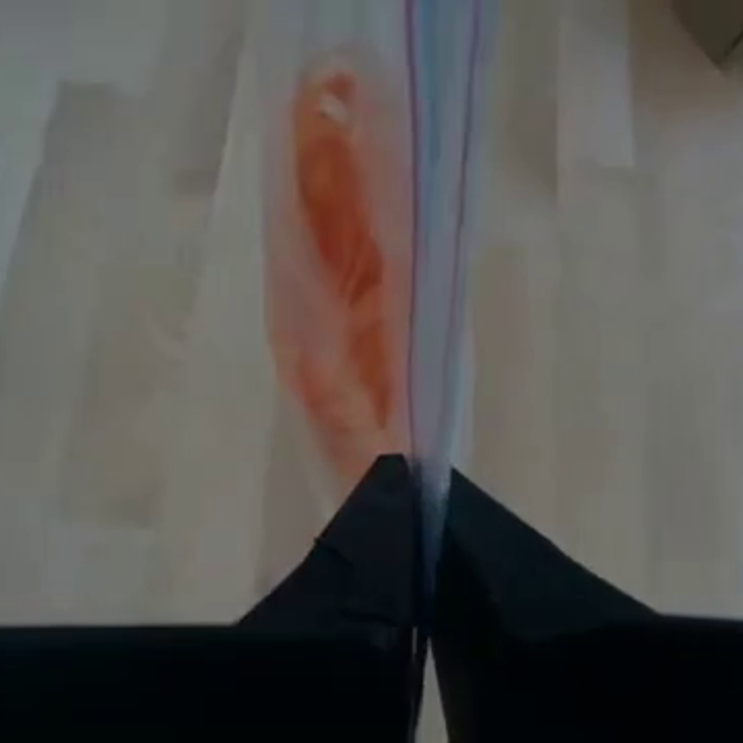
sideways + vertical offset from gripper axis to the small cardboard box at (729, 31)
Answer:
right: 202 mm, up: 104 mm
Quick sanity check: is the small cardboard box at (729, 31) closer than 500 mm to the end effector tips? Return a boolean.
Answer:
true
